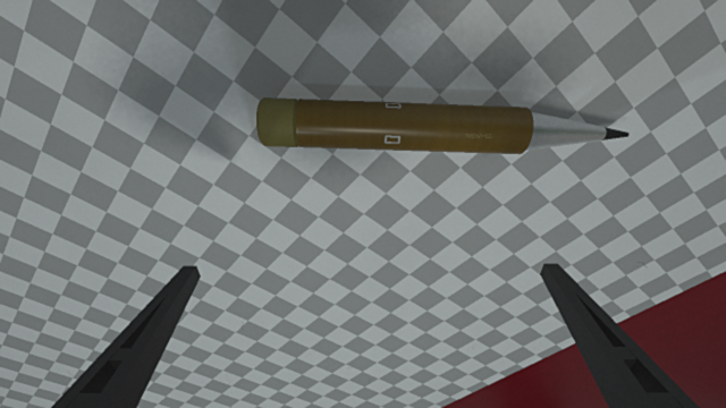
i need the depth for the surface at <9, 172>
Answer:
Approximately 14.0 cm.
Determine the distance from the marker near <416, 127> to the surface at <84, 129>.
Answer:
About 12.3 cm.
distance camera the surface at <661, 256>
Answer:
Approximately 17.3 cm.
